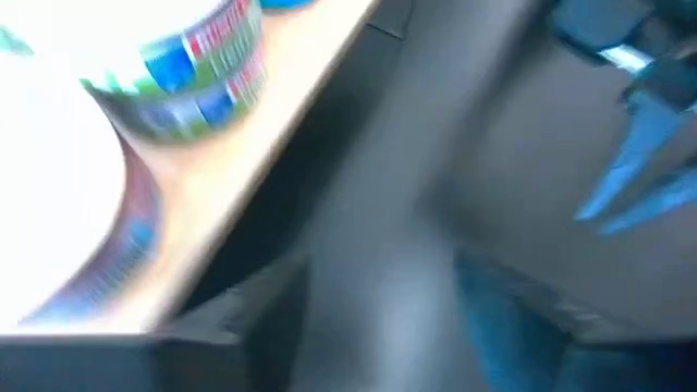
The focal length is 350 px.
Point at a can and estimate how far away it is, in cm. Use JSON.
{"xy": [180, 64], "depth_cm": 12.3}
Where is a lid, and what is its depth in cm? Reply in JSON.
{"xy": [61, 157], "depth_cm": 11.8}
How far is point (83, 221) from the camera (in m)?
0.114
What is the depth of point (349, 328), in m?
0.289
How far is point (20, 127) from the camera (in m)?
0.119
